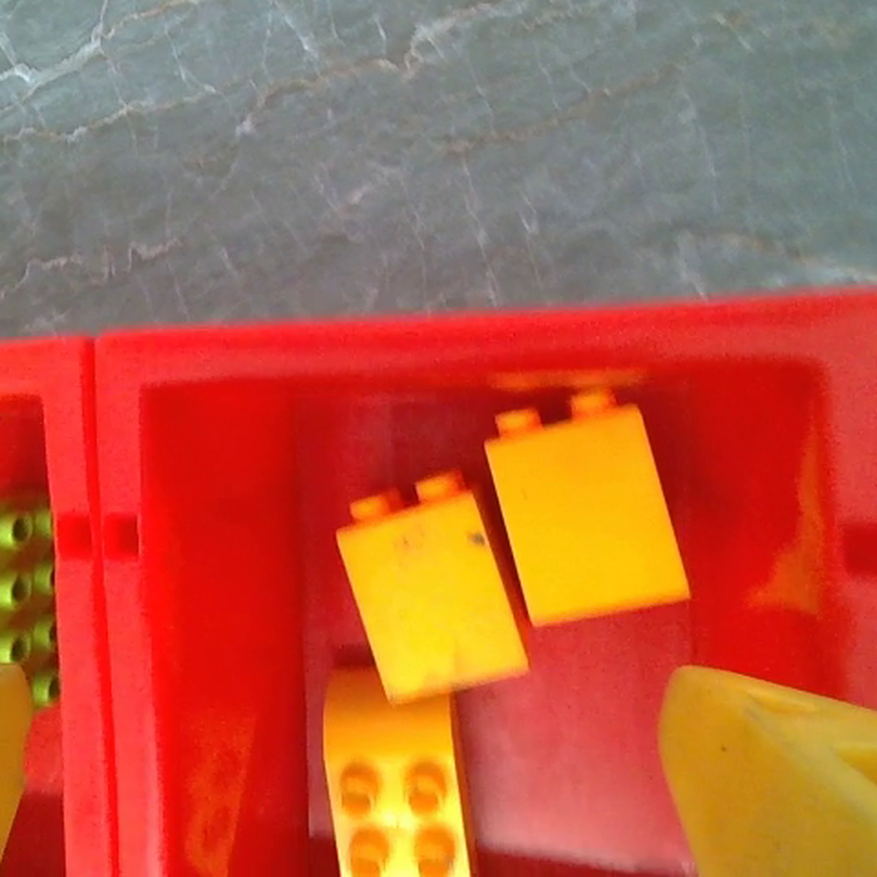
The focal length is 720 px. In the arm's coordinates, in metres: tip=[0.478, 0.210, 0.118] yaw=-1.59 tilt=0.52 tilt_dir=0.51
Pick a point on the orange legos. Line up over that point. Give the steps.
Orange legos: pixel (433, 589)
Where the gripper would land: (427, 595)
Offset right in the image ~ 0.001 m
Offset up in the image ~ 0.001 m
Image right, in the arm's axes = (cos(yaw), sin(yaw)) = (cos(-1.59), sin(-1.59)) = (-0.019, -1.000)
Image up, in the arm's axes = (-sin(yaw), cos(yaw)) = (1.000, -0.019)
Move = offset right * image right + offset up * image up = 0.001 * (-0.019, -1.000) + 0.001 * (1.000, -0.019) = (0.001, -0.001) m
Goal = tip + move = (0.478, 0.210) + (0.001, -0.001) = (0.479, 0.209) m
Distance to move = sqrt(0.001**2 + (-0.001)**2) = 0.001 m
Lined up to begin with (within 0.02 m)? 0.001 < 0.02, so yes
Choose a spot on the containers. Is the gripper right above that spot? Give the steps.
Containers: pixel (486, 348)
Where the gripper would land: (427, 595)
Offset right in the image ~ 0.016 m
Offset up in the image ~ 0.047 m
Image right, in the arm's axes = (cos(yaw), sin(yaw)) = (cos(-1.59), sin(-1.59)) = (-0.019, -1.000)
Image up, in the arm's axes = (-sin(yaw), cos(yaw)) = (1.000, -0.019)
Move = offset right * image right + offset up * image up = 0.016 * (-0.019, -1.000) + 0.047 * (1.000, -0.019) = (0.047, -0.017) m
Goal = tip + move = (0.478, 0.210) + (0.047, -0.017) = (0.525, 0.193) m
Distance to move = sqrt(0.047**2 + (-0.017)**2) = 0.050 m
Lined up (within 0.02 m)? 0.050 >= 0.02, so no
